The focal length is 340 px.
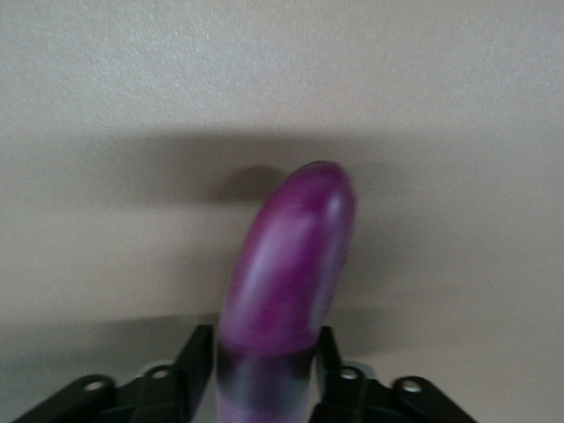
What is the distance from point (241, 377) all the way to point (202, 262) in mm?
52

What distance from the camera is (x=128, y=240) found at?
0.473 feet

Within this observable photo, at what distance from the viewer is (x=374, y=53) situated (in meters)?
0.136

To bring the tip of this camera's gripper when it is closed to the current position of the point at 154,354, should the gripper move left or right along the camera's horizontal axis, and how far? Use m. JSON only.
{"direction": "left", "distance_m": 0.052}

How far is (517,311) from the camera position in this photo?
18.7 cm

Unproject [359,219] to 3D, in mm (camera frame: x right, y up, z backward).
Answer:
(34, -2, -157)

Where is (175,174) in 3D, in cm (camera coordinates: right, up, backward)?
(-4.5, 1.7, -14.0)

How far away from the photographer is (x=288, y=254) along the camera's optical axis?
0.343 feet

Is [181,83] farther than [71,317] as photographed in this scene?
No

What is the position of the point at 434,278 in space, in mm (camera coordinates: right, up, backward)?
(77, -33, -174)

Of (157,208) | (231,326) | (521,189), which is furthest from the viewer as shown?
(521,189)

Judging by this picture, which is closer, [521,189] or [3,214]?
[3,214]

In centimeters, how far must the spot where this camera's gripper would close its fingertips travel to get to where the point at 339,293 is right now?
4.4

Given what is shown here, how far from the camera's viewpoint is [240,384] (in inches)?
4.85

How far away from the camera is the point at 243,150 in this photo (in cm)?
14.0

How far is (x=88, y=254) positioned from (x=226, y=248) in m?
0.058

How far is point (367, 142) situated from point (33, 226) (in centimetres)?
14.3

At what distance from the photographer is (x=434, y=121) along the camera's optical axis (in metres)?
0.148

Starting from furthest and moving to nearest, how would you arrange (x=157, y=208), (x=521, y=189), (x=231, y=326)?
(x=521, y=189)
(x=157, y=208)
(x=231, y=326)

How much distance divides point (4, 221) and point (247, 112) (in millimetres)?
106

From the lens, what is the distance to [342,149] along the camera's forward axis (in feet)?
0.479

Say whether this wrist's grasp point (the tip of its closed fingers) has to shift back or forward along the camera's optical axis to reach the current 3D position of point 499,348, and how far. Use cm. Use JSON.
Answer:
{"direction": "forward", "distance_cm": 2.9}

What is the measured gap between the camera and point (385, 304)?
0.569ft

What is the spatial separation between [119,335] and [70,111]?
0.325 ft

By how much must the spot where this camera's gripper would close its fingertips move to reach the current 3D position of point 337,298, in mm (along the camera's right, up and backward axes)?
(36, 22, -3)

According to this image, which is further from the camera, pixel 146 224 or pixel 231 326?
pixel 146 224

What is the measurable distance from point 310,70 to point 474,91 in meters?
0.073
